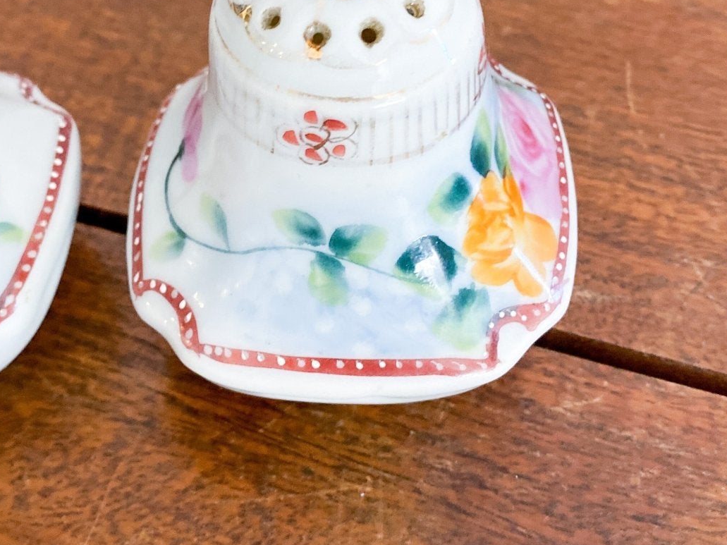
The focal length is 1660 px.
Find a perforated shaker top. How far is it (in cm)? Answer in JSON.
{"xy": [350, 34], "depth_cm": 20.6}
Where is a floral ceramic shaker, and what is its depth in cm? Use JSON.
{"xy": [354, 182], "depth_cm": 21.7}
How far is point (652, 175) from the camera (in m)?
0.264
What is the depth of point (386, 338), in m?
0.222
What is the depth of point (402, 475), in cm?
23.4
